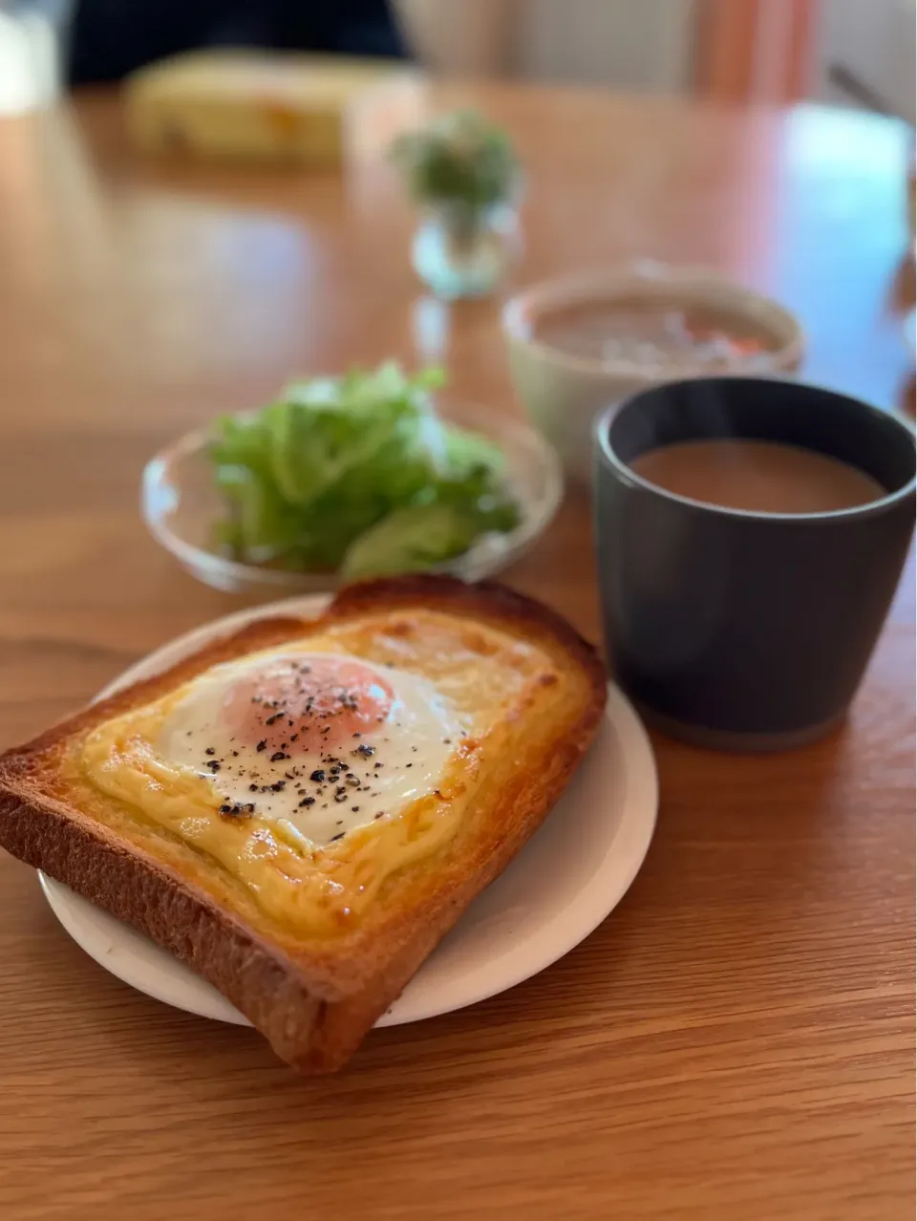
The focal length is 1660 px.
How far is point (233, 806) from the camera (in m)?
0.41
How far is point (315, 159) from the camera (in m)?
0.93
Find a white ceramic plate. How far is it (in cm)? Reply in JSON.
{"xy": [494, 922], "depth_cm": 40.4}
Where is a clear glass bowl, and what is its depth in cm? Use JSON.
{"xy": [202, 505], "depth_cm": 57.5}
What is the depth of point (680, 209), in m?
0.86
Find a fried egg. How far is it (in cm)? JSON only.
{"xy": [311, 740], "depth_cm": 42.0}
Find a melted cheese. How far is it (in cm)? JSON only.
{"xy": [275, 842], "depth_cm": 39.9}
